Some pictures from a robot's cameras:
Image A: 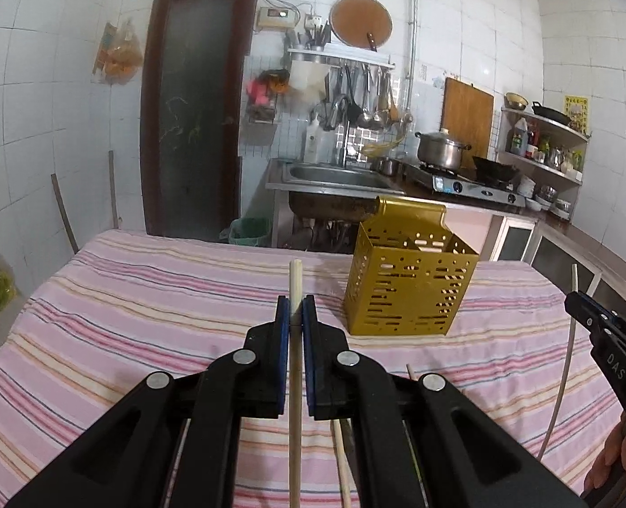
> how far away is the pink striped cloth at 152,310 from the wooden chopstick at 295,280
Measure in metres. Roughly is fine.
Just about 0.29 m.
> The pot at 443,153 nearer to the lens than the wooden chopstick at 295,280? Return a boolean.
False
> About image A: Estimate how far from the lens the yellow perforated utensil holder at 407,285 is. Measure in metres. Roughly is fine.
Approximately 0.32 m.
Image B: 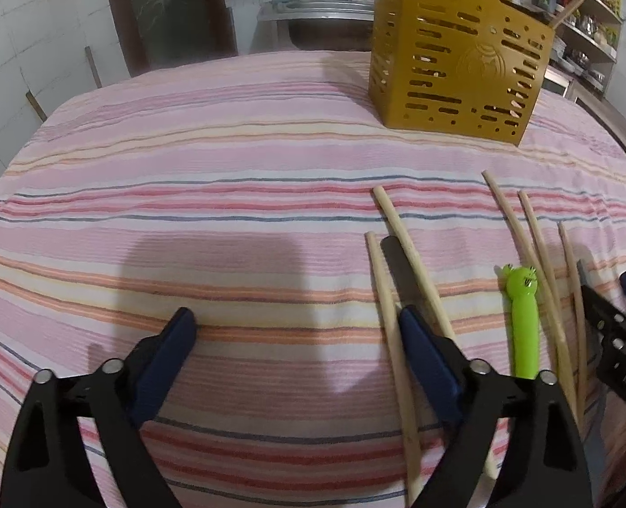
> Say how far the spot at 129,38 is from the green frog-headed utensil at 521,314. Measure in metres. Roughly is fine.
Close to 1.81 m.
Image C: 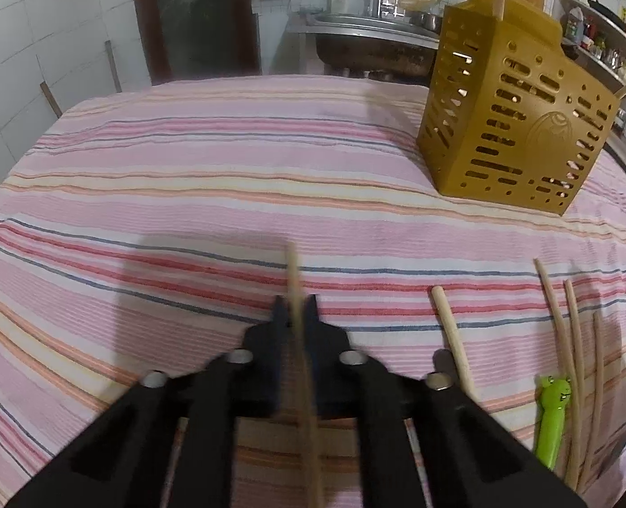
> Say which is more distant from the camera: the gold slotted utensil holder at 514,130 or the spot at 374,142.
That's the spot at 374,142.
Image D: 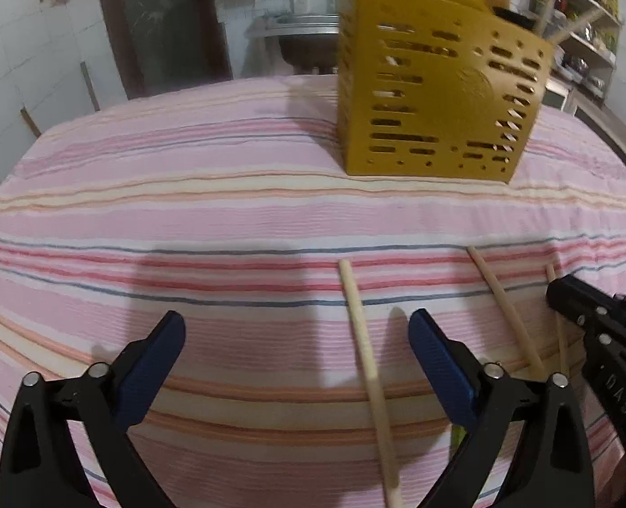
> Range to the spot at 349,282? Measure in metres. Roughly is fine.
I'd say 0.14 m.
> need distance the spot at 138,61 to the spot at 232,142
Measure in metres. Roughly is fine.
approx 1.53 m
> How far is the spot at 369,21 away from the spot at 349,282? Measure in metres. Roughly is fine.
Straight line: 0.14 m.
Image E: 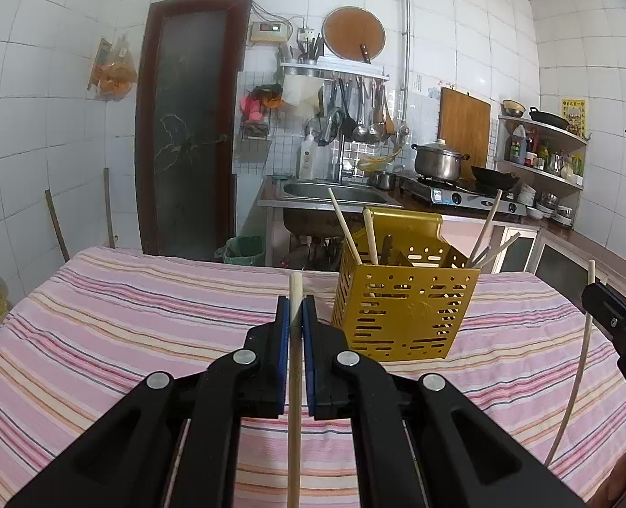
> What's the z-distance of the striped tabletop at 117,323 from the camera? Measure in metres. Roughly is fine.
The camera is 0.29 m from the striped tabletop at 117,323.
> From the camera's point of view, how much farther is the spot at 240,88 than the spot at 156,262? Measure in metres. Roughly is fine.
About 0.84 m further away.
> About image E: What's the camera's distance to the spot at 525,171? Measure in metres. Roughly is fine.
1.59 m from the camera.
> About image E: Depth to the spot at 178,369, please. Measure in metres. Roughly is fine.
Its depth is about 0.25 m.
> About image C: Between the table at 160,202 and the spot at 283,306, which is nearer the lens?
Closer: the spot at 283,306
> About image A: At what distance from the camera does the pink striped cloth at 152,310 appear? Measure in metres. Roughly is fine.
0.32 m or so.
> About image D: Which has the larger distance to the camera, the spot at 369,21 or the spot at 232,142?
The spot at 232,142 is further away.
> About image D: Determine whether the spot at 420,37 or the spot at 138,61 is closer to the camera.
The spot at 420,37 is closest.
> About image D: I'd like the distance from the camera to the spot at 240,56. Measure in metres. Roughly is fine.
1.13 m or so.
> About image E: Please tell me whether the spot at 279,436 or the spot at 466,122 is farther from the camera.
The spot at 466,122, it's more distant.
